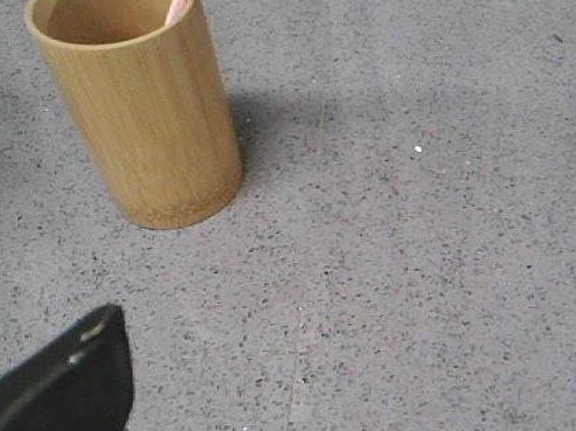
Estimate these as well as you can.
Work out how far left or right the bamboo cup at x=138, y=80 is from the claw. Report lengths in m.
0.100 to the left
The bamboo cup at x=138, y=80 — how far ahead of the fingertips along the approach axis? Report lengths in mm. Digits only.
200
